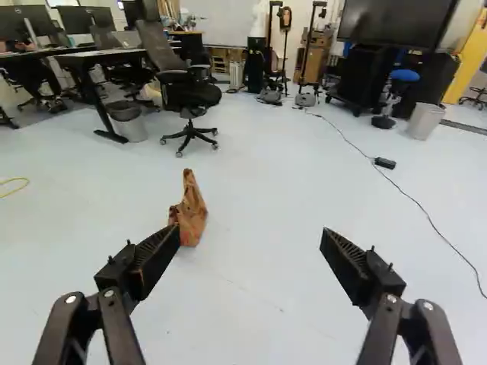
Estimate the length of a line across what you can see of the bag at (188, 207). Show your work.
Actual size ≈ 44.5 cm
Opposite edges: (182, 246), (194, 174)
Apparent size = sqrt((194 - 182)^2 + (246 - 174)^2) = 73 px
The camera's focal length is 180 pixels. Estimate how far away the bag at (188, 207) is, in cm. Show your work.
Distance = focal length * actual size / apparent size = 180 * 44.5 / 73 = 109.7 cm
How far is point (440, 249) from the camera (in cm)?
111.9
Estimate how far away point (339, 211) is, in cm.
136.5
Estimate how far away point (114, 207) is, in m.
1.353
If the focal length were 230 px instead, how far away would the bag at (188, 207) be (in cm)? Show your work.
Distance = focal length * actual size / apparent size = 230 * 44.5 / 73 = 140.2 cm
